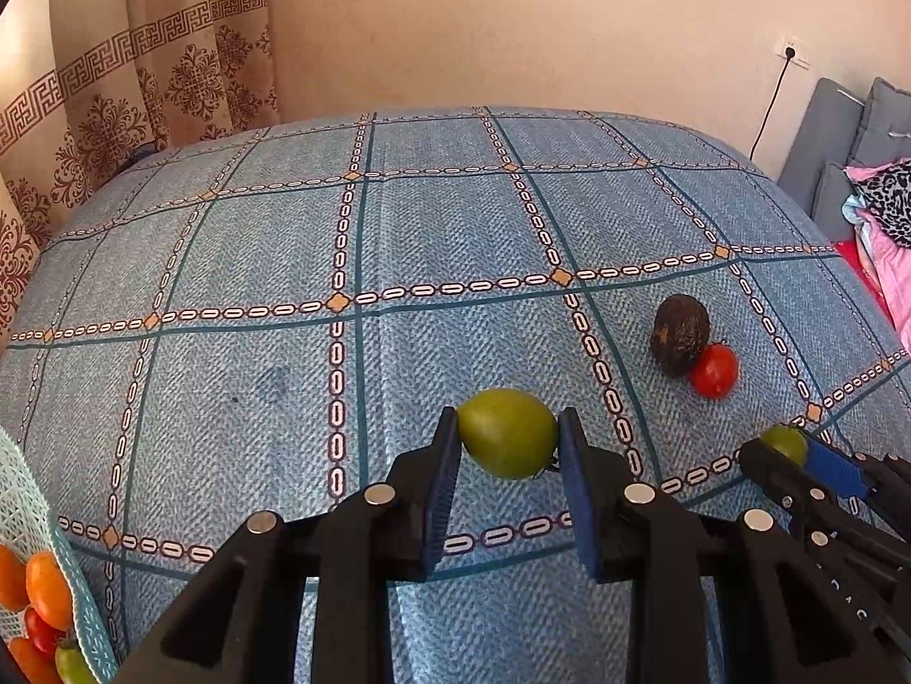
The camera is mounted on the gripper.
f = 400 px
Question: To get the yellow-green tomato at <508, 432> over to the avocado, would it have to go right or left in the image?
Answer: right

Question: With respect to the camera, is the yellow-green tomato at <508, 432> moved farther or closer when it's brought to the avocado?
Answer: farther

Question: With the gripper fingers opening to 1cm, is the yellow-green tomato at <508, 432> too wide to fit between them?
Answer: yes

